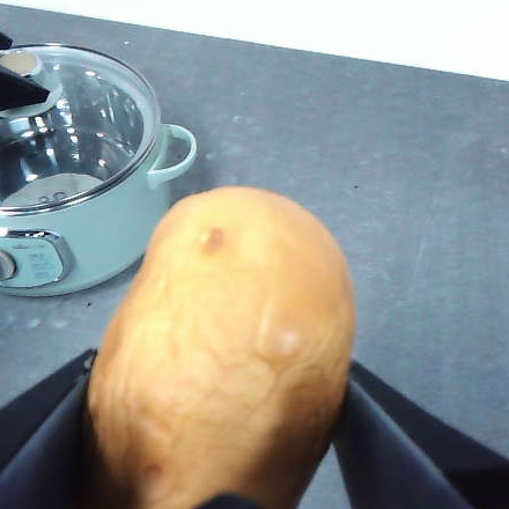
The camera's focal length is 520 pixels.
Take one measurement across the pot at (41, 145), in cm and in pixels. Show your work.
Physical size ≈ 21.9 cm
Edge pixels: (0, 52), (102, 280)
Apparent size = √((102 - 0)² + (280 - 52)²) = 250 px
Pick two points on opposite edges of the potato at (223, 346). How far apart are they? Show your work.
Physical size ≈ 5.9 cm
Edge pixels: (199, 503), (248, 188)
Apparent size = √((248 - 199)² + (503 - 188)²) = 319 px
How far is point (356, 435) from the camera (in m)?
0.111
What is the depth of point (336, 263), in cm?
10.3
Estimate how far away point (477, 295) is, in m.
0.554
